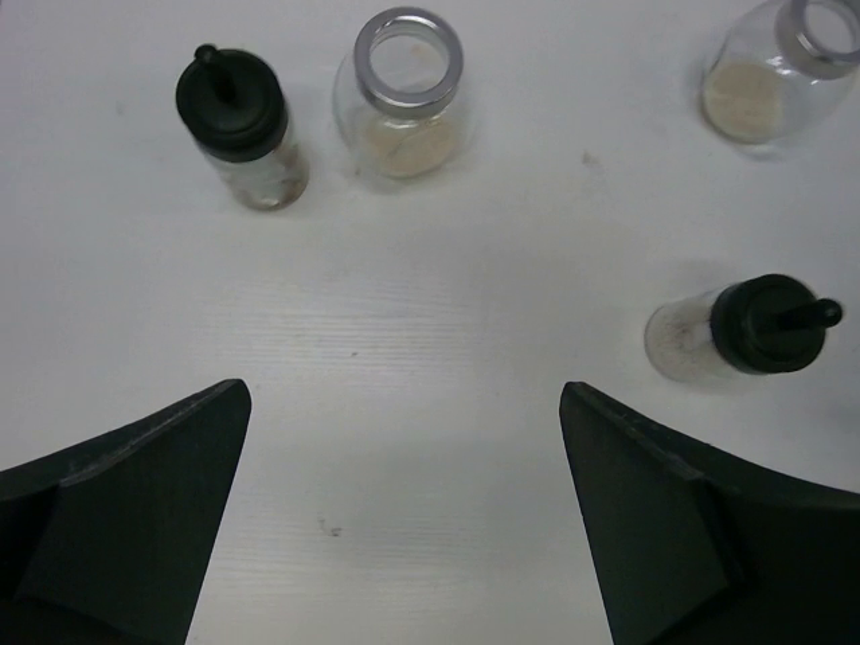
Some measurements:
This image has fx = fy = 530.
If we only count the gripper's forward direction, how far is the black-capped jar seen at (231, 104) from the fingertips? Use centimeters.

21.2 cm or so.

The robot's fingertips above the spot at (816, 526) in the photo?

Yes.

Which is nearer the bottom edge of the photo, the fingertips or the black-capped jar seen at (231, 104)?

The fingertips are closer to the bottom edge than the black-capped jar seen at (231, 104).

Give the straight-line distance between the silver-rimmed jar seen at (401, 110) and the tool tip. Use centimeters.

roughly 23.7 cm

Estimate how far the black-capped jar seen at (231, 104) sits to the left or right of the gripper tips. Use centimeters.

It comes to 10.8 cm to the left.

